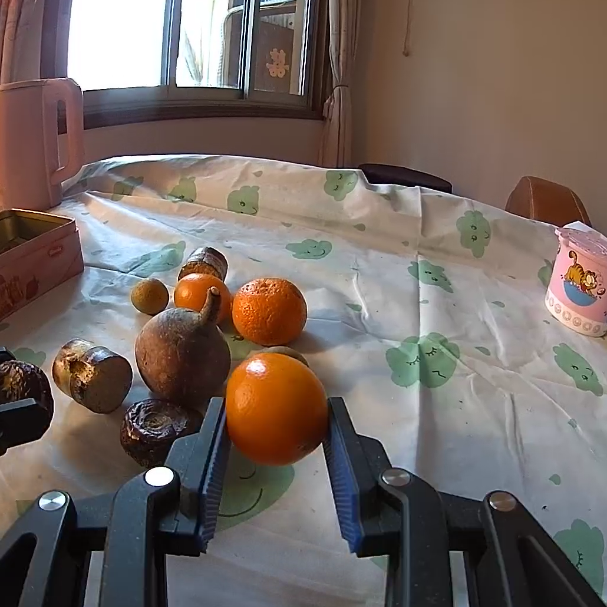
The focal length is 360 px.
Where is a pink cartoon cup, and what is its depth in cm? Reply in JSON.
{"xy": [575, 289], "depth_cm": 25.7}
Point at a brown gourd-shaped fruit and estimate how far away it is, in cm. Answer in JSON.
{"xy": [182, 353], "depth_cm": 15.8}
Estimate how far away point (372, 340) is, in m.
0.230
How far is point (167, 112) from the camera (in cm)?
132.1
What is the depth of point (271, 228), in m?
0.407
